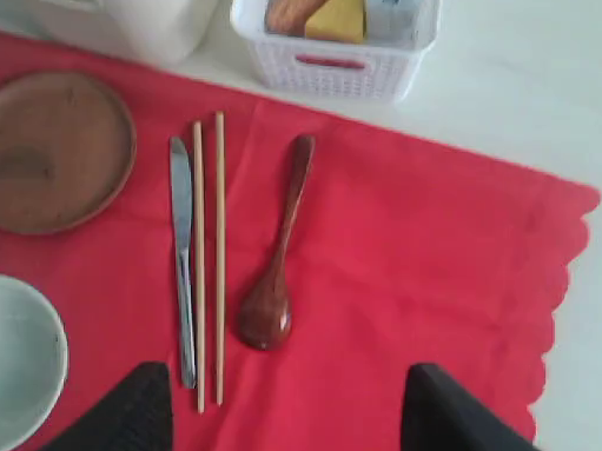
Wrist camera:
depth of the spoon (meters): 0.429
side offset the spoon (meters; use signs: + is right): -0.012
